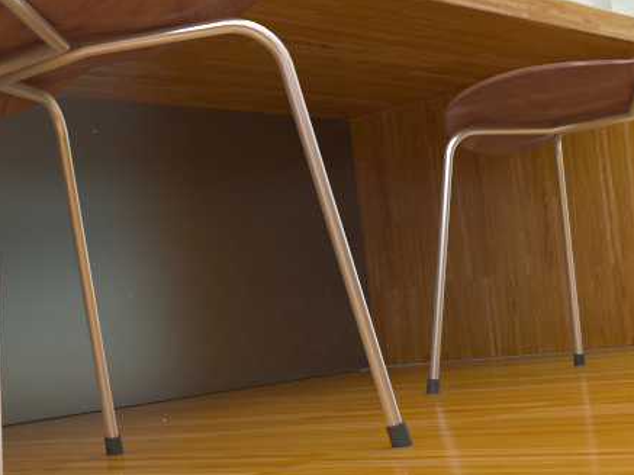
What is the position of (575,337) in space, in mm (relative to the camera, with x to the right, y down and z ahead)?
(405, 158, 2030)

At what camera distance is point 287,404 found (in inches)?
72.2

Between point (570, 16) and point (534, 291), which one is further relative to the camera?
point (534, 291)

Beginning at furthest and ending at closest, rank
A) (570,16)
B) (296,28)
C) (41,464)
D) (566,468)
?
(570,16) → (296,28) → (41,464) → (566,468)

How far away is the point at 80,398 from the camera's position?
2.21m

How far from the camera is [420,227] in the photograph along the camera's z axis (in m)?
2.79

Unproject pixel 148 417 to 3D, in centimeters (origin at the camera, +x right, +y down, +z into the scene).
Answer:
(-25, 27, 189)

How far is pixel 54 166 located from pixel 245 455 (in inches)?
48.0

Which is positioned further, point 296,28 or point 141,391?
point 141,391

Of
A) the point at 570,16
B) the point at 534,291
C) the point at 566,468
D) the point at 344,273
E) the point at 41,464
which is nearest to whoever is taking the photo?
the point at 566,468

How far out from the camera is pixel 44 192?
2.22m

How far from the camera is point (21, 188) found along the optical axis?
218 centimetres

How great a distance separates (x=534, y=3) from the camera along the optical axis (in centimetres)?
212

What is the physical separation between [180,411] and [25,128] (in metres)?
0.59

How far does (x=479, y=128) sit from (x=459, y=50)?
53 cm

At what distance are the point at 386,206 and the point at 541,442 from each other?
6.15 feet

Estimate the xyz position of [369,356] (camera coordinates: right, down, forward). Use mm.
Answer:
(43, 98, 1061)

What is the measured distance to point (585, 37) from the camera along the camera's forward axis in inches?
90.2

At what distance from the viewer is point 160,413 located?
197 cm

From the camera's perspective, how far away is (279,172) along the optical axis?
8.85 feet

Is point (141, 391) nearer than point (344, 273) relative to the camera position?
No

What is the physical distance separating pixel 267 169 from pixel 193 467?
163 centimetres

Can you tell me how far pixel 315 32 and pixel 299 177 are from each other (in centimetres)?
76
